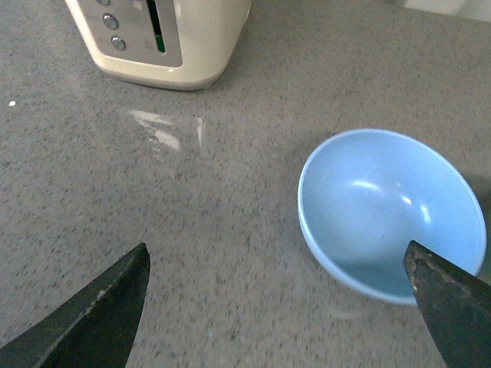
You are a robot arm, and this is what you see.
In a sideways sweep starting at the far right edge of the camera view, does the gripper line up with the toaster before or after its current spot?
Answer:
After
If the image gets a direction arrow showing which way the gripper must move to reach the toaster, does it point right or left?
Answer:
Left
